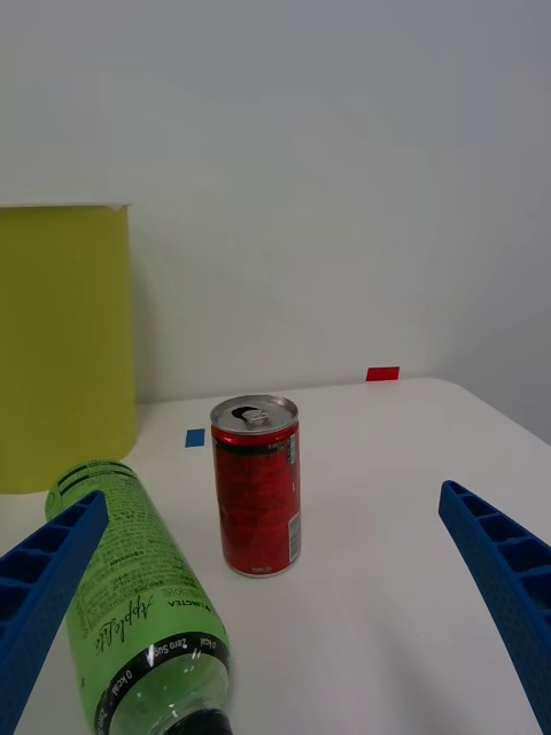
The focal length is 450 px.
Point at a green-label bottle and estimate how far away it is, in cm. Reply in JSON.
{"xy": [142, 639], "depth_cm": 17.4}
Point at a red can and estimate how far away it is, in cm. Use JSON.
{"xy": [257, 467], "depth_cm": 25.0}
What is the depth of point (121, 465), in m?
0.304
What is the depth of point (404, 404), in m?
0.522
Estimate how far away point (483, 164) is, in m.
0.513
